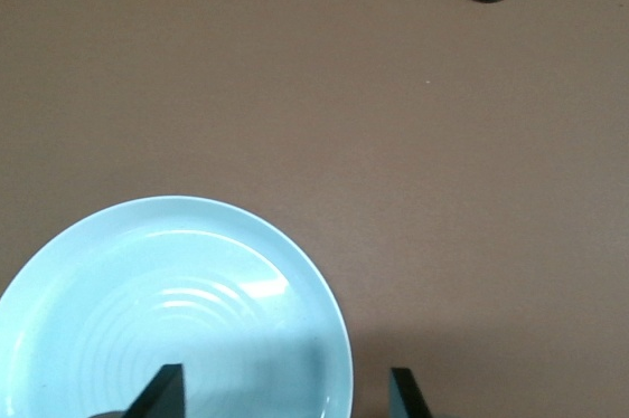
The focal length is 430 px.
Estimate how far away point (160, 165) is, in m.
0.247
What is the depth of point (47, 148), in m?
0.248
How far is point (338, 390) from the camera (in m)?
0.218
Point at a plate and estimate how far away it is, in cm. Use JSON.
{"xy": [159, 338], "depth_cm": 22.8}
